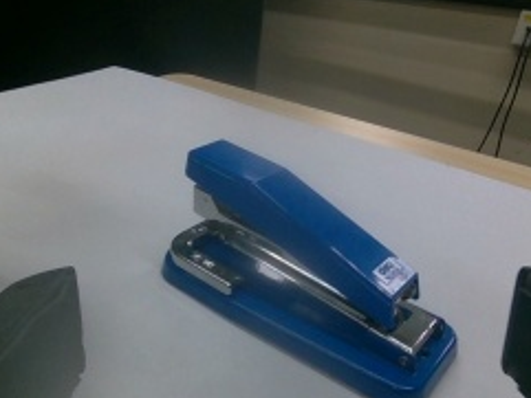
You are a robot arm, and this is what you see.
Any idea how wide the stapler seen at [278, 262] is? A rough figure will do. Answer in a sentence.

I'd say 6 cm.

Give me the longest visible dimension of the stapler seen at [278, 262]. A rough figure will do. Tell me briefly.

around 13 cm

